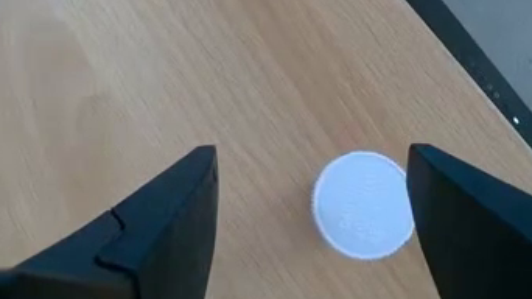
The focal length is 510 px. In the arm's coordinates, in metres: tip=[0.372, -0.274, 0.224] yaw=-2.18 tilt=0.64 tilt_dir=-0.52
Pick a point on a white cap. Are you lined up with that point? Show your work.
White cap: pixel (364, 206)
Going straight down, the gripper lands at: (320, 173)
Error right in the image ≈ 0.010 m
Error up in the image ≈ -0.008 m
Image right, in the arm's axes = (cos(yaw), sin(yaw)) = (cos(-2.18), sin(-2.18)) = (-0.572, -0.820)
Image up, in the arm's axes = (-sin(yaw), cos(yaw)) = (0.820, -0.572)
Move = error right * image right + error up * image up = 0.010 * (-0.572, -0.820) + (-0.008) * (0.820, -0.572) = (-0.012, -0.004) m
Goal = tip + move = (0.372, -0.274) + (-0.012, -0.004) = (0.360, -0.278) m
Distance to move = sqrt((-0.012)^2 + (-0.004)^2) = 0.013 m
Lined up (within 0.02 m)? 0.013 < 0.02, so yes
